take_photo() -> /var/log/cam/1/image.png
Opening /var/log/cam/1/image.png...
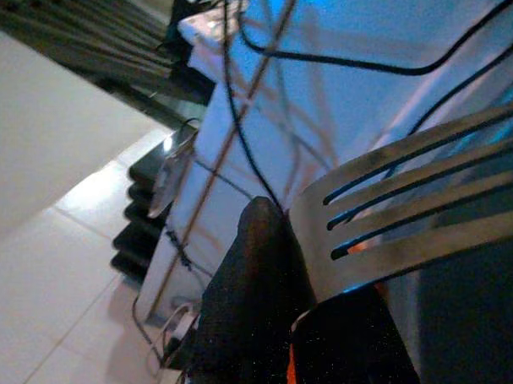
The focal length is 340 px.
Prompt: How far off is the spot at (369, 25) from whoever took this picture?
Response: Somewhere near 12 in.

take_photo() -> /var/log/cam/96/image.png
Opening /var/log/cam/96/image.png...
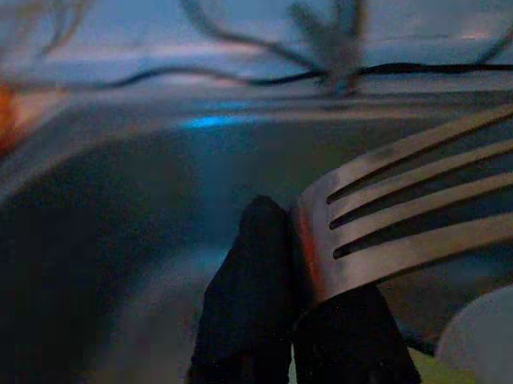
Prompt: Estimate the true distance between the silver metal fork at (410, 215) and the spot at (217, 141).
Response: They're about 10 in apart.

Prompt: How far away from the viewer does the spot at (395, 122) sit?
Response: I'd estimate 11 in.

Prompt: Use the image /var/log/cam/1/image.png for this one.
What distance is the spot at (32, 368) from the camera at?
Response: Depth: 27 in.

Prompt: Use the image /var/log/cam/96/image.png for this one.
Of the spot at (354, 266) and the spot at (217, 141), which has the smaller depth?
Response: That would be the spot at (354, 266).

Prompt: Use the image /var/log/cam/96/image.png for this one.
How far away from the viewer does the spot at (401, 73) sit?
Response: It's 13 in away.

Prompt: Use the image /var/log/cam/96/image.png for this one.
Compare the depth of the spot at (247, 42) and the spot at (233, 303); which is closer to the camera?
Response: That's the spot at (233, 303).

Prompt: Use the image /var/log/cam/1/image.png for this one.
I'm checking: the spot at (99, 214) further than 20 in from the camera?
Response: Yes

